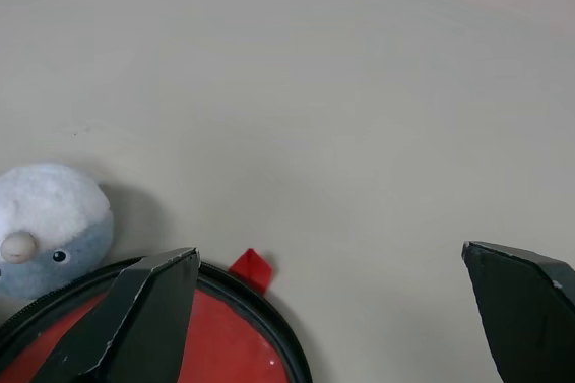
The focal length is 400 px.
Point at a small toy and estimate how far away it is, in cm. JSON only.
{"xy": [30, 232], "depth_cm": 20.7}
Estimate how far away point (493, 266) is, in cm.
8.9
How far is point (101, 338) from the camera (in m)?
0.061
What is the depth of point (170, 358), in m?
0.080
